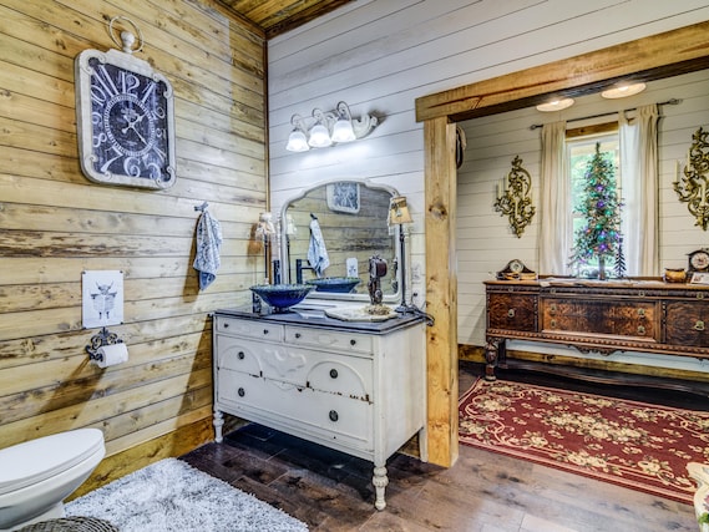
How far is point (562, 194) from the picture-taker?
3875 millimetres

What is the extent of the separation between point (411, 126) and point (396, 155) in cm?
19

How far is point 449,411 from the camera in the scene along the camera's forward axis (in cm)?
231

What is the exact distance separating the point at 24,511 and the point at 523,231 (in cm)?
418

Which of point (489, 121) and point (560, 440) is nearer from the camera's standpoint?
point (560, 440)

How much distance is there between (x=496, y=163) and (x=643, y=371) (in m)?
2.41

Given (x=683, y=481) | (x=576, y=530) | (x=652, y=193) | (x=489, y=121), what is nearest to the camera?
(x=576, y=530)

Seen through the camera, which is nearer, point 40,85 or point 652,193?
point 40,85

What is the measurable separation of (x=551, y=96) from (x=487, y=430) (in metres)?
2.14

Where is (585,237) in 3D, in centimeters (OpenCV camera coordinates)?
(215, -27, 371)

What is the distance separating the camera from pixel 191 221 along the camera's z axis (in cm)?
254

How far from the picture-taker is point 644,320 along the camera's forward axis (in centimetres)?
312

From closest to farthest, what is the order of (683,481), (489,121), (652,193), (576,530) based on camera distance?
(576,530)
(683,481)
(652,193)
(489,121)

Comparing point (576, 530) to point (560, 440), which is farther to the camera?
point (560, 440)

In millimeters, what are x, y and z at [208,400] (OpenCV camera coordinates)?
(-1004, 924, 2682)

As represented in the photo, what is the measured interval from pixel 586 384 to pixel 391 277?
2408 millimetres

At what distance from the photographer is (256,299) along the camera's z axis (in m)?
2.58

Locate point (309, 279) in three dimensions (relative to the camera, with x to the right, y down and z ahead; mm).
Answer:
(-338, 102, 2935)

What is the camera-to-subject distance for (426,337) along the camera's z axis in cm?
235

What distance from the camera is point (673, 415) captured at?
2931 millimetres

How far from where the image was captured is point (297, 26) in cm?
288

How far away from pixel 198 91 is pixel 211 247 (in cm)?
105

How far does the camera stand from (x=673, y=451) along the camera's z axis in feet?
7.93
